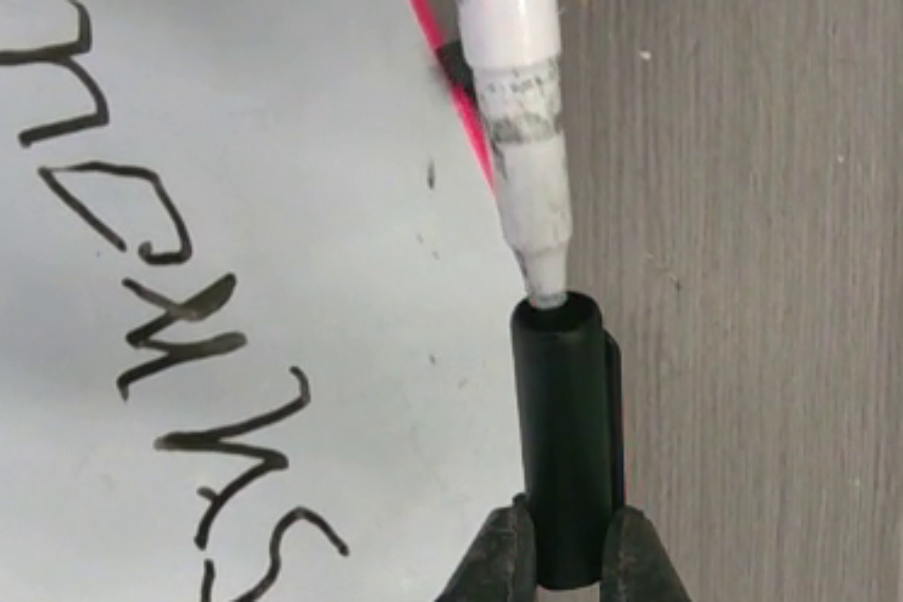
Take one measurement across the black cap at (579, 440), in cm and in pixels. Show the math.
True size ≈ 1.2 cm
Opposite edges: (522, 445), (619, 437)
Apparent size = √((619 - 522)² + (445 - 437)²) = 97 px
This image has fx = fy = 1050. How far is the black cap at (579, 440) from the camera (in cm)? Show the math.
Depth = focal length × true size / apparent size = 1050 × 1.2 / 97 = 13.0 cm
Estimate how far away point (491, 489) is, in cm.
31.9
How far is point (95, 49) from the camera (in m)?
0.262
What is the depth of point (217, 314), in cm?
27.0
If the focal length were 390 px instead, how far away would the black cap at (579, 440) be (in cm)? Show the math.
Depth = focal length × true size / apparent size = 390 × 1.2 / 97 = 4.8 cm
